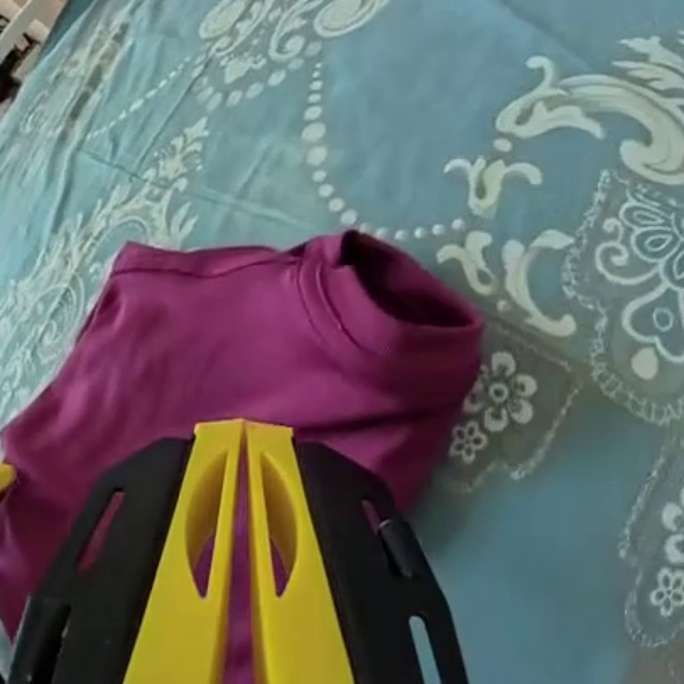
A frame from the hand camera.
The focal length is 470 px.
Verify: the point at (461,426) has smaller depth from the camera than the point at (429,76).
a: No b: Yes
b
Guess how far the point at (68,450) is from the lens.
a: 9.2 cm b: 73.1 cm c: 36.7 cm d: 18.4 cm
c
Depth estimate for the point at (499,264), please.
a: 32.2 cm b: 18.2 cm
a
Report the depth value at the point at (363,98).
a: 19.5 cm b: 42.9 cm
b
For the log: distance between the point at (68,450) and the point at (429,76)?
a: 47.0 cm b: 26.0 cm c: 14.4 cm d: 7.9 cm
a
